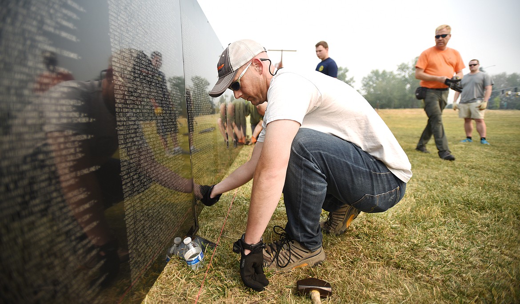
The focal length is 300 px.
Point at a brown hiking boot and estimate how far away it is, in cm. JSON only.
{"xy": [290, 254], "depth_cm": 132.1}
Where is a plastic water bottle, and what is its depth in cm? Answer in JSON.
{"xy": [193, 254], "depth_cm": 134.4}
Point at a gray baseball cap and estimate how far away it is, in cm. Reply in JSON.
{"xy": [234, 63], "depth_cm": 124.1}
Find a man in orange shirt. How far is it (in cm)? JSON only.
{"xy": [438, 88], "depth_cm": 336.9}
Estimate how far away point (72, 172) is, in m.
0.787
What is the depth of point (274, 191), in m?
1.080
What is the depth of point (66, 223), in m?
0.764
